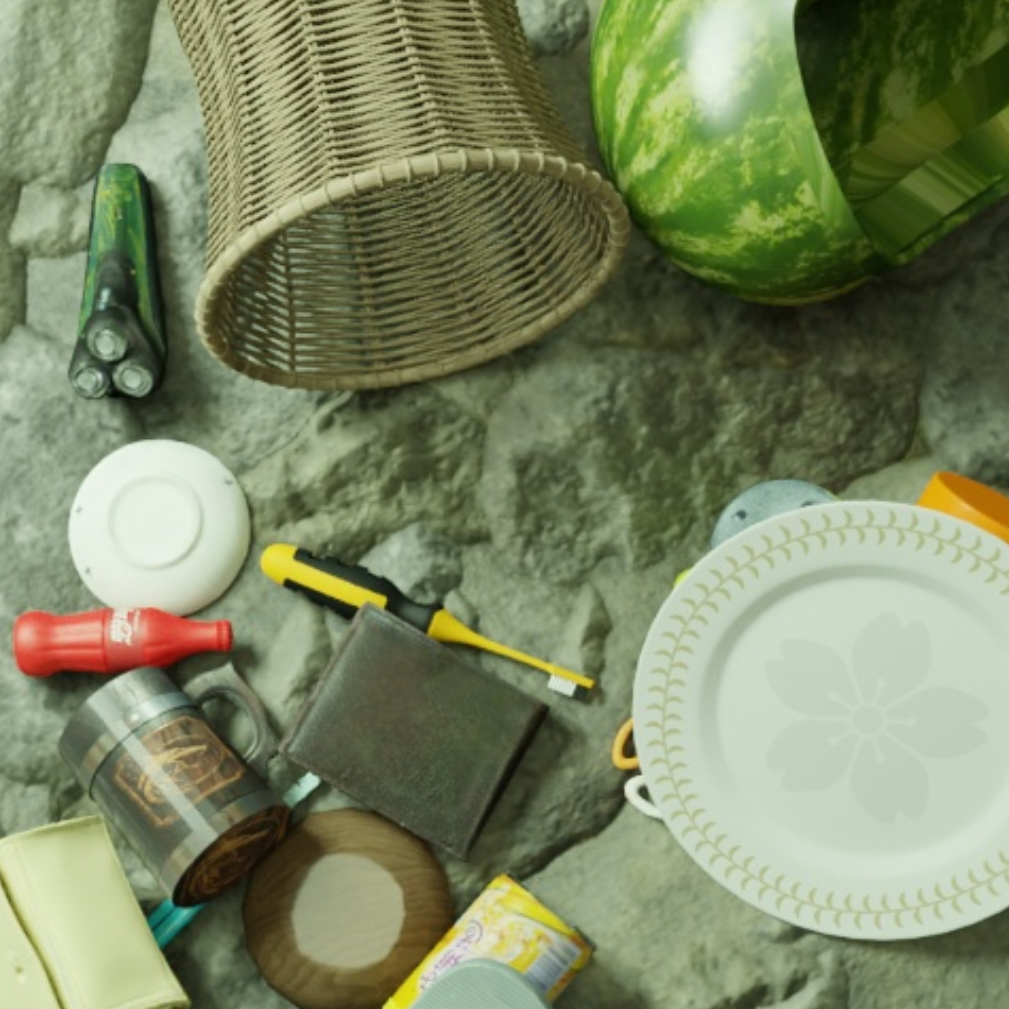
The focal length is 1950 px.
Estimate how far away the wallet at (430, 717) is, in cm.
106.1
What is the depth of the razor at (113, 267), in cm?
109.8
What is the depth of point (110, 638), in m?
1.07
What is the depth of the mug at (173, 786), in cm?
105.3
